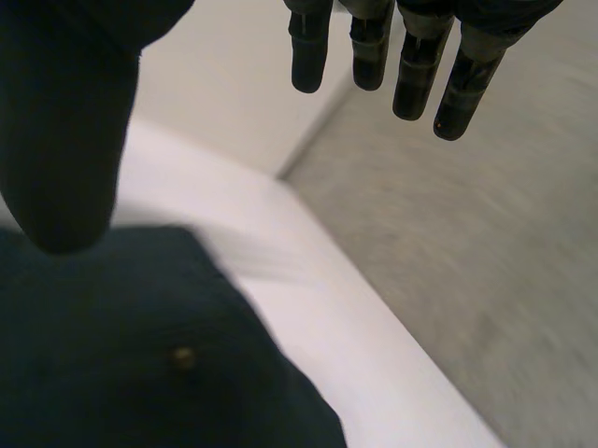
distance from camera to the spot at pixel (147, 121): 73 centimeters
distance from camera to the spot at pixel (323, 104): 90 centimeters
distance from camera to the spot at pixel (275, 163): 95 centimeters
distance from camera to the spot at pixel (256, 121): 85 centimeters
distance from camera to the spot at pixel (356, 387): 44 centimeters
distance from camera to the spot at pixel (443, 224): 67 centimeters
